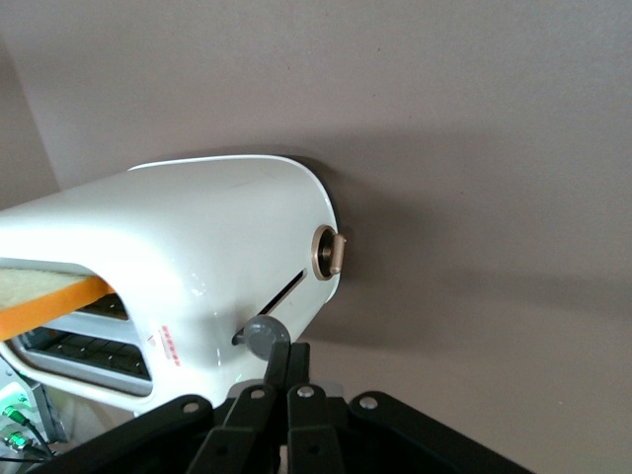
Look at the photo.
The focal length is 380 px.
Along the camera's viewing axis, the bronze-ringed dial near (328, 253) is 10.5 inches out.
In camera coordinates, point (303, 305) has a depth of 9.6 inches.
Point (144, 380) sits 8.5 inches from the camera.
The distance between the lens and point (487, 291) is 10.8 inches.
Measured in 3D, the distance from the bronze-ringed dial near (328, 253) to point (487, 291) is 4.7 inches.
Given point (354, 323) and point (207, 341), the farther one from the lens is point (354, 323).
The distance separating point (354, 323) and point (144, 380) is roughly 6.8 inches.
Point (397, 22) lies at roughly 9.2 inches from the camera.
